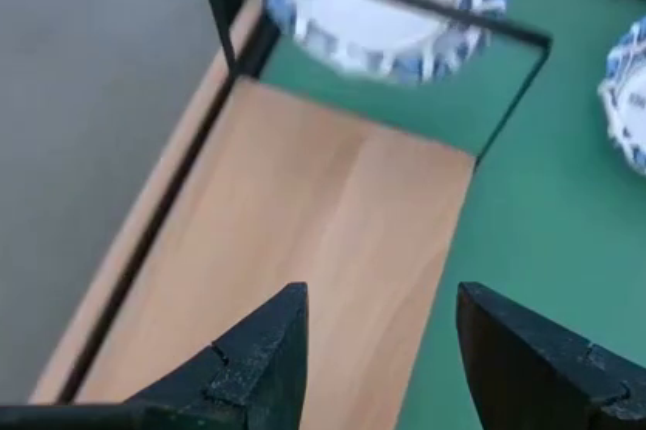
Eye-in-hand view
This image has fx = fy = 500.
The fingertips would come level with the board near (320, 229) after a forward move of 24.7 cm.
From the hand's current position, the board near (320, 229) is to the left.
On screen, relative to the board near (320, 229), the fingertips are lower.
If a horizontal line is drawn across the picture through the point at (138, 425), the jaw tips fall above it.
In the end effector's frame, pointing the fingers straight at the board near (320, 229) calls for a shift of 2.4 cm to the left and 7.8 cm down.
